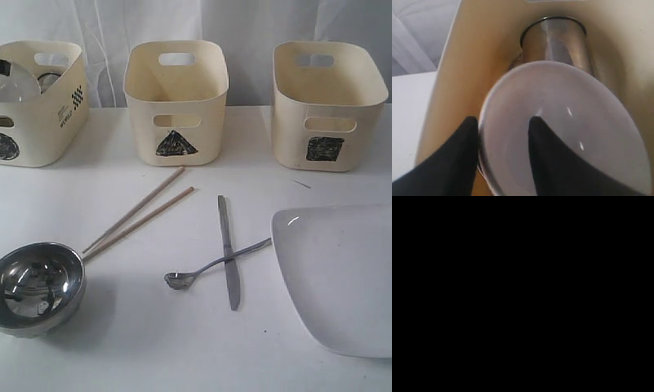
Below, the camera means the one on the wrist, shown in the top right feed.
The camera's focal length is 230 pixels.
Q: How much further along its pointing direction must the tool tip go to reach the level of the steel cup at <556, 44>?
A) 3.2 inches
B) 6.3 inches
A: B) 6.3 inches
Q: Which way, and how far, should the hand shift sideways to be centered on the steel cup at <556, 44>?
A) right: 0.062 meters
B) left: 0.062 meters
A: A) right: 0.062 meters
